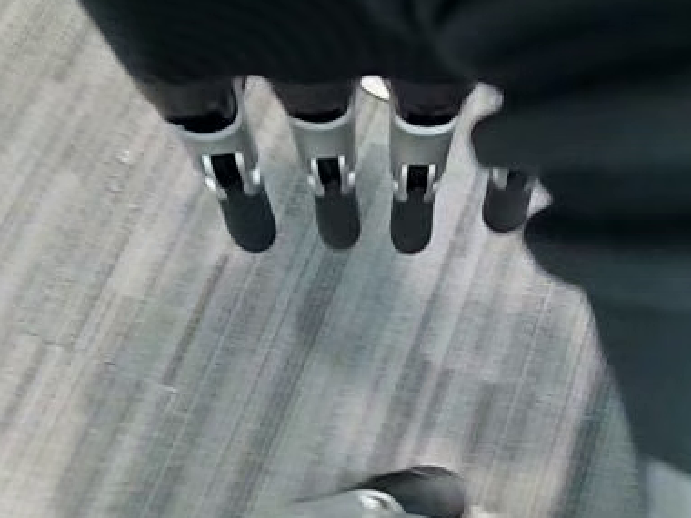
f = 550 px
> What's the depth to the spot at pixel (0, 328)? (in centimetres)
Its depth is about 57.7 centimetres.
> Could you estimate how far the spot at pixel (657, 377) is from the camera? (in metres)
0.062 metres or so.
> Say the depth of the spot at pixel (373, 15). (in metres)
About 0.073 metres.
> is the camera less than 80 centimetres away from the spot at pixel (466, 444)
Yes
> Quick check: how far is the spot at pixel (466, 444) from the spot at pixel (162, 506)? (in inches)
Just about 11.9 inches.
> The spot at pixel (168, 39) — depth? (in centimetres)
About 8.5 centimetres.
